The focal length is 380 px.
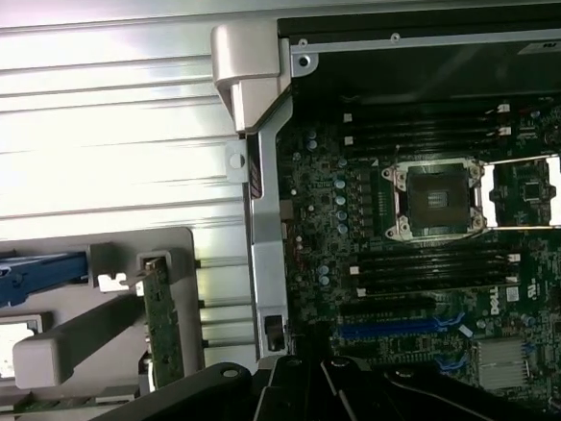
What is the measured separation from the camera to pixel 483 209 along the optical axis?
1.124ft

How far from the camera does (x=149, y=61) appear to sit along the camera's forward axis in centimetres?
37.0

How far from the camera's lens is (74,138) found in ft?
1.218

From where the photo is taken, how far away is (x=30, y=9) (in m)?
0.372

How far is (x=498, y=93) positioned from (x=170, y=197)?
0.321m

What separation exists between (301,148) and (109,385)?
296 mm

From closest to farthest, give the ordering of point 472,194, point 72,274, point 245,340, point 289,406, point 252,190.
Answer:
point 289,406
point 252,190
point 72,274
point 472,194
point 245,340

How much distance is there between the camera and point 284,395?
0.087 meters

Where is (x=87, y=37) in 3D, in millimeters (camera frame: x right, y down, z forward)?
(-186, -168, 371)

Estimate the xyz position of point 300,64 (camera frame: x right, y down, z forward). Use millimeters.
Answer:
(11, -79, 206)

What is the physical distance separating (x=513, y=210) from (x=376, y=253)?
0.138 metres

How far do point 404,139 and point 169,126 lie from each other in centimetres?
22.4

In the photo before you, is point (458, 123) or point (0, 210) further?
point (0, 210)

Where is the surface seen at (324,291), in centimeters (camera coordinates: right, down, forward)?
(4.1, 7.6, 35.1)

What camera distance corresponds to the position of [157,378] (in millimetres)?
289

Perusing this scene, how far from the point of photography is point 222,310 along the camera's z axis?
0.370 meters

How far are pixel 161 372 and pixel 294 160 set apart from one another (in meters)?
0.212

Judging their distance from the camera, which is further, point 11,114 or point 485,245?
point 11,114

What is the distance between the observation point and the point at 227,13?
0.369 metres

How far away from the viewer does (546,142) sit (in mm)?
347

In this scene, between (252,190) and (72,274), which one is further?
(72,274)

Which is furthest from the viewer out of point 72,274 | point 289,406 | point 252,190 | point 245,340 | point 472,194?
point 245,340

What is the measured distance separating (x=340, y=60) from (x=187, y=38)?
21.1 centimetres
